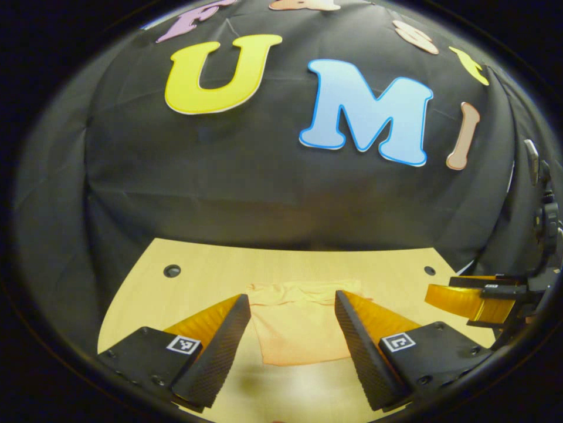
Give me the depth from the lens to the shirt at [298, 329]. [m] ~0.363 metres
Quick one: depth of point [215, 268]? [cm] ~56.8 centimetres
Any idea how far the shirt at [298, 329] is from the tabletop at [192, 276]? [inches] ~14.6 inches
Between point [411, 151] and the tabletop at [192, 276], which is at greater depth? The tabletop at [192, 276]
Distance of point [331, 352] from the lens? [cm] ~28.8 centimetres
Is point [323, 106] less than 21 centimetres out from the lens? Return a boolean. False
